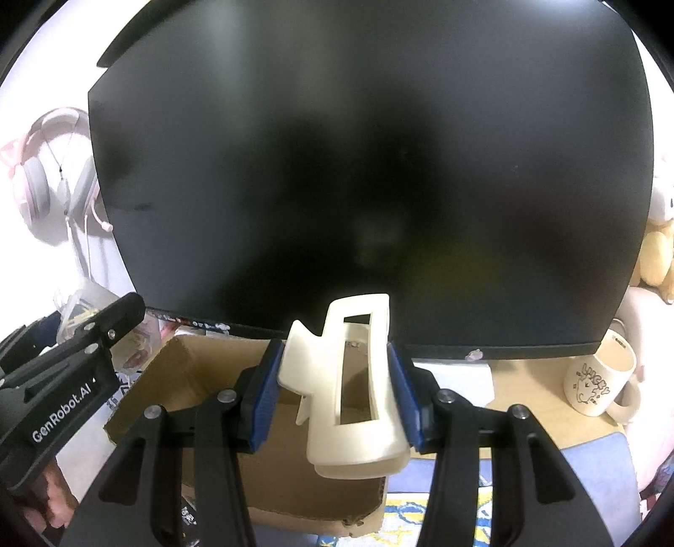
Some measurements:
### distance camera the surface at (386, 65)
About 11.5 centimetres from the camera.

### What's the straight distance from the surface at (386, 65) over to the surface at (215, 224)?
18.3 centimetres

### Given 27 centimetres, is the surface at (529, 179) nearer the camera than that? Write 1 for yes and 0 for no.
1

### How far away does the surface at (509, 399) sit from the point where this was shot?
The depth is 24.9 centimetres.

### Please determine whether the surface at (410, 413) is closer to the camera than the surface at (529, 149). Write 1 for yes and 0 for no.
1

